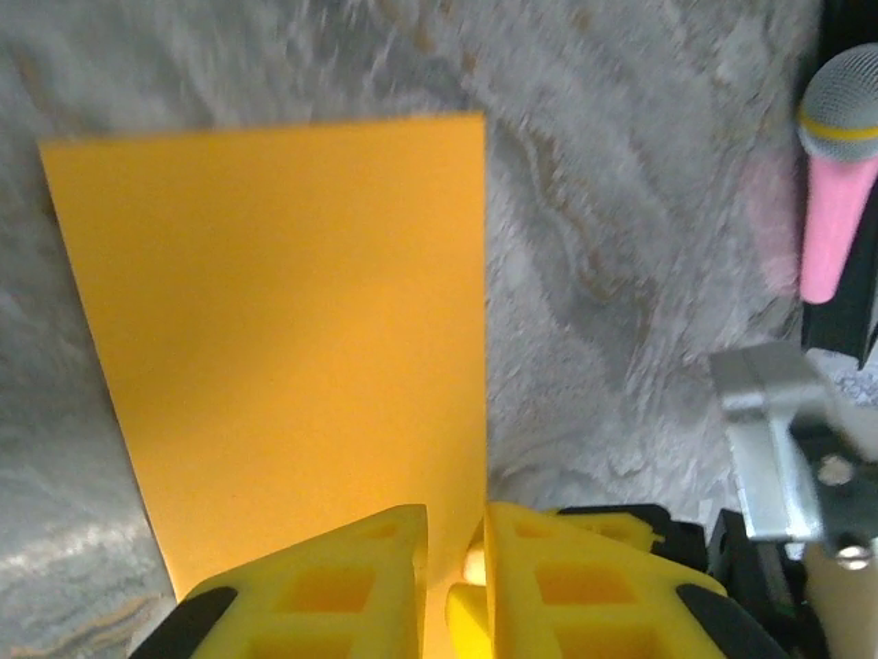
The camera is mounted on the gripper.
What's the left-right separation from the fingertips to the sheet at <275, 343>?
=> 3.9 centimetres left.
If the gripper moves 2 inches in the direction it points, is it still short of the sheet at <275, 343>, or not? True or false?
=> False.
